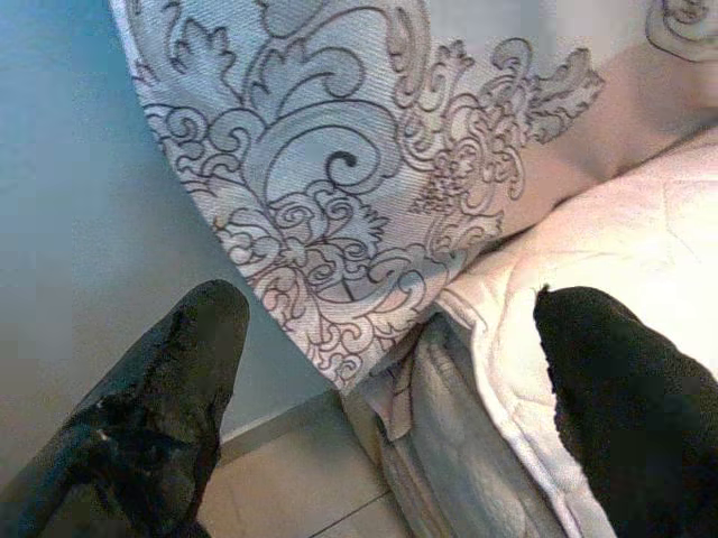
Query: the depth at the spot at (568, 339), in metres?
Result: Around 0.089 metres.
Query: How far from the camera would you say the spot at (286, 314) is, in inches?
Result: Around 10.0 inches.
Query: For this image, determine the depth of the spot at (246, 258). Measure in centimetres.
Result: Around 23.1 centimetres.
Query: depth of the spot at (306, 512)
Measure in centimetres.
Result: Around 81.6 centimetres.
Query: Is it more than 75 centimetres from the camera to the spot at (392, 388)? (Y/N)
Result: N.
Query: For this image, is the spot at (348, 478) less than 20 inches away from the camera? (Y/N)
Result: N.
